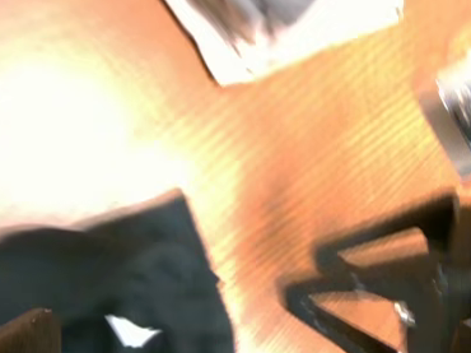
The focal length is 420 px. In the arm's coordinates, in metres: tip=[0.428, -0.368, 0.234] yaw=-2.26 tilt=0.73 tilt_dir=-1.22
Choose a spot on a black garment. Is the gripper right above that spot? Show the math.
Black garment: at (124, 269)
Where the gripper would land: (127, 276)
Error right in the picture ≈ -0.002 m
Error up in the picture ≈ 0.006 m
Picture right, in the arm's axes = (cos(yaw), sin(yaw)) = (cos(-2.26), sin(-2.26)) = (-0.636, -0.772)
Picture up, in the arm's axes = (-sin(yaw), cos(yaw)) = (0.772, -0.636)
Move = error right × picture right + error up × picture up = -0.002 × (-0.636, -0.772) + 0.006 × (0.772, -0.636) = (0.006, -0.002) m
Goal = tip + move = (0.428, -0.368) + (0.006, -0.002) = (0.434, -0.370) m
Length of the move = √(0.006² + (-0.002)²) = 0.006 m
Lined up (within 0.02 m)? 0.006 < 0.02, so yes
